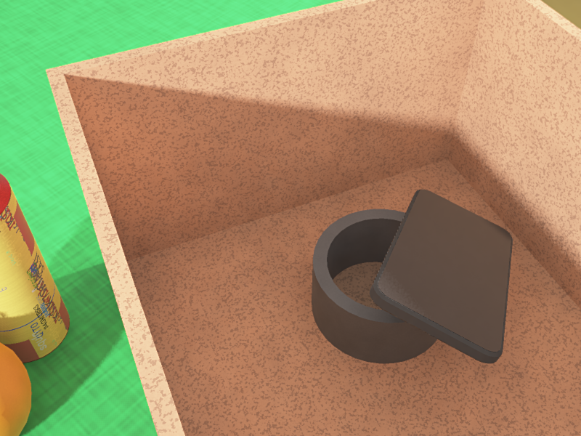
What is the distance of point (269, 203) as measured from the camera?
0.503 m

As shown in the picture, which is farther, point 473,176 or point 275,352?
point 473,176

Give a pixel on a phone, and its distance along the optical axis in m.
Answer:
(448, 276), 0.376 m

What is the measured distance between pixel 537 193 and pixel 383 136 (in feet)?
0.398

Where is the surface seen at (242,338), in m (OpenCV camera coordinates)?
(-0.032, 0.082, 0.437)

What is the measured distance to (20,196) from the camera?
53.3 cm

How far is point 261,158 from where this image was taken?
46.6 centimetres

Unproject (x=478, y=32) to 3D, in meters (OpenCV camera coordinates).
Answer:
(0.135, -0.133, 0.464)

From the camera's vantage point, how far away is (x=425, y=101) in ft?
1.626

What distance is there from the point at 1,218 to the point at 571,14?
1.975m

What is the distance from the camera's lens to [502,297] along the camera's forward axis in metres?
0.378

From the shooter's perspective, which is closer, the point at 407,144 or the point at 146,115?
the point at 146,115

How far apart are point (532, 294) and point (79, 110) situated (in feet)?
1.078

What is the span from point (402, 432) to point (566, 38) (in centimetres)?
25.6

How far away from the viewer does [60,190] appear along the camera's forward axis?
0.538 meters

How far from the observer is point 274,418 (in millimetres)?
399

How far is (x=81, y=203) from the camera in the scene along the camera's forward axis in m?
0.527
